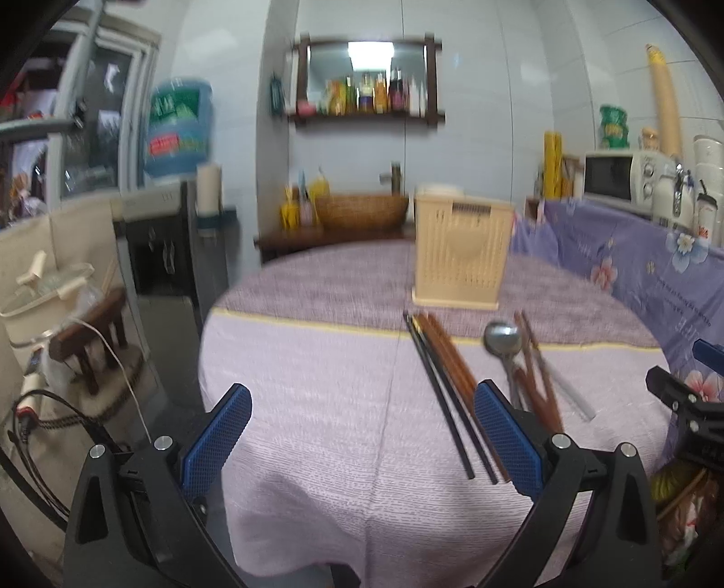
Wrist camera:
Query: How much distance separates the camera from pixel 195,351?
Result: Around 89.7cm
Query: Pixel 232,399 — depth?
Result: Around 8.8cm
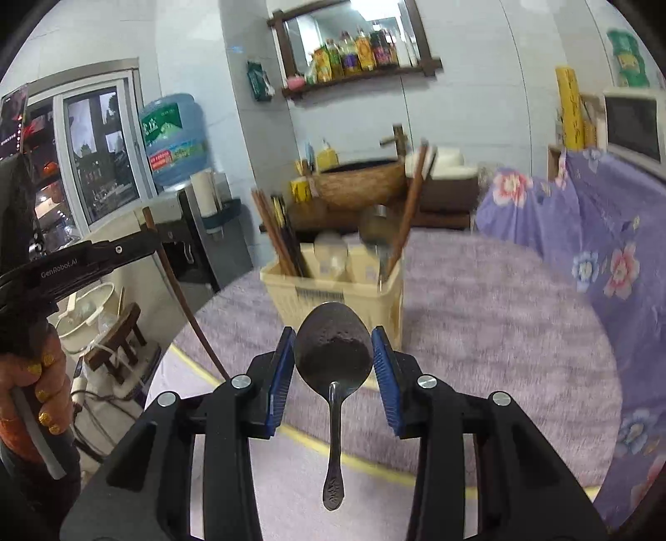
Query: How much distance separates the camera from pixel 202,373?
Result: Around 35.1cm
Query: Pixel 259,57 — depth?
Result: Around 86.3cm
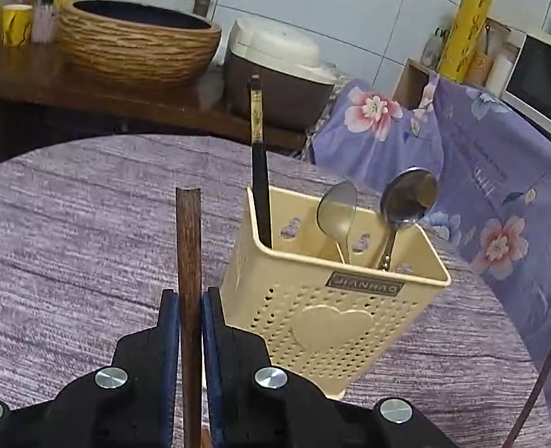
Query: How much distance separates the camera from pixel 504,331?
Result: Around 50.3cm
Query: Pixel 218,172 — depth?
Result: Around 57.9cm
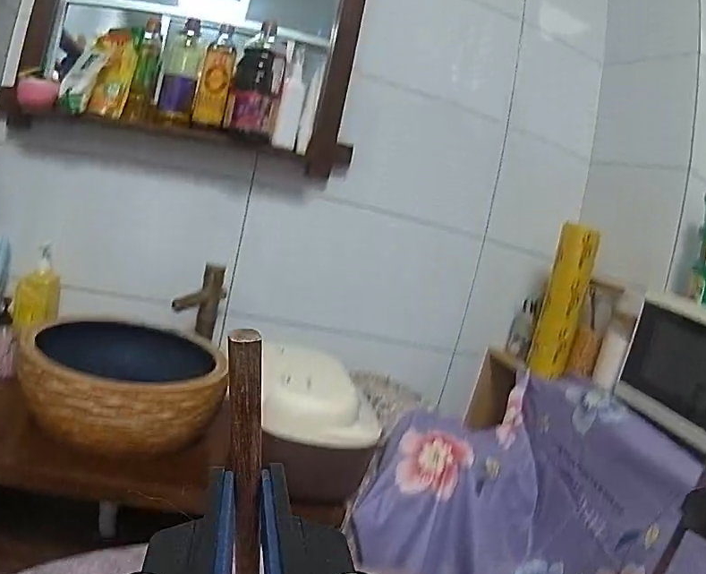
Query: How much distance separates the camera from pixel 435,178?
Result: Around 129.7cm
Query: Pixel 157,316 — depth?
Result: Around 115.9cm
